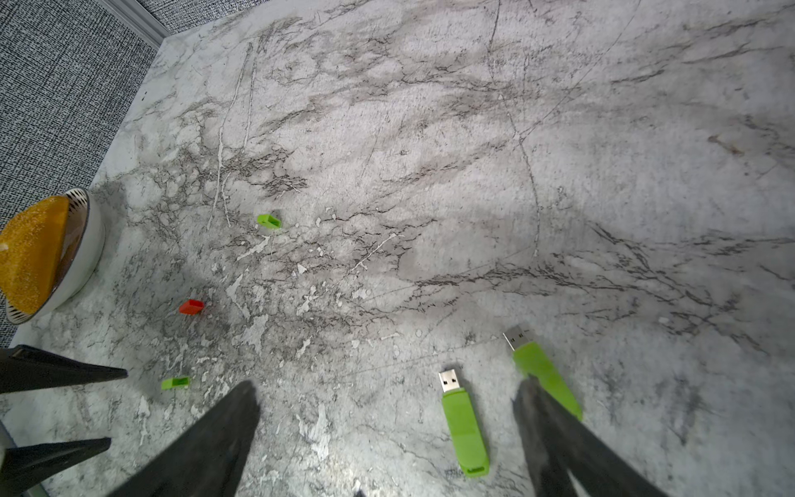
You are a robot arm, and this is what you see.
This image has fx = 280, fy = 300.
horizontal and vertical end effector correction for the usb drive at (456, 404) - right by 4cm and down by 8cm
axial distance tip to the usb drive at (456, 404) - 6cm
